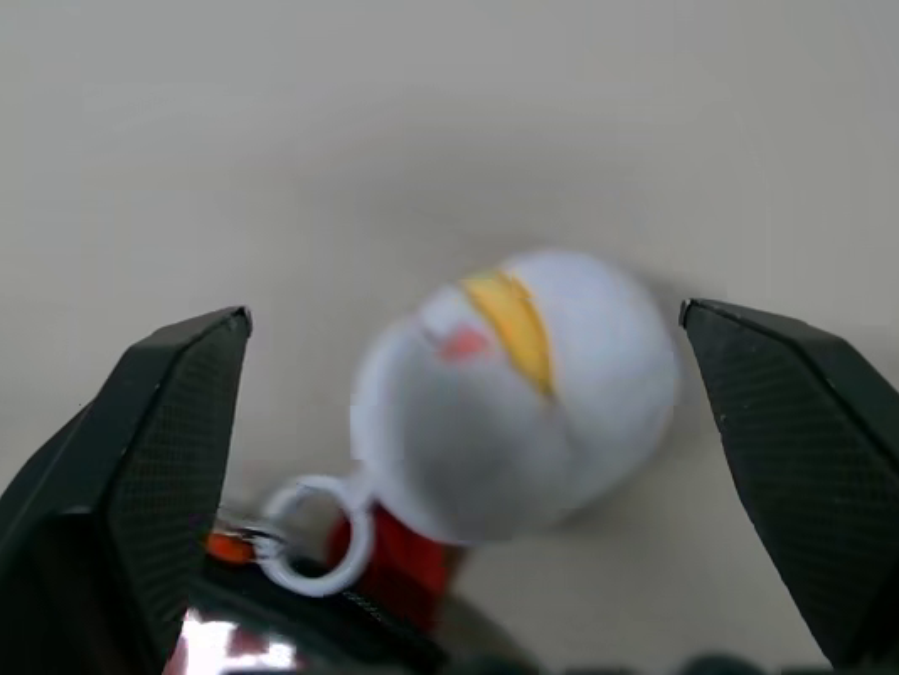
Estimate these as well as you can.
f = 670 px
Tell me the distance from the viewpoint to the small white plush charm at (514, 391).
Around 11.1 centimeters.
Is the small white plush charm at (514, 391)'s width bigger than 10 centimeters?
No.
